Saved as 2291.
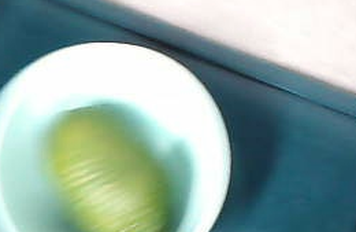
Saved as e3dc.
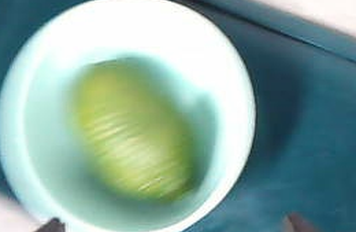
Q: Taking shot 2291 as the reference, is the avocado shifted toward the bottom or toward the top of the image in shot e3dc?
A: toward the top
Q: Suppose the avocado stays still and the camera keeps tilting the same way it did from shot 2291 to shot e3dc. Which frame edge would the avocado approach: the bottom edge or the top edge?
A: the top edge
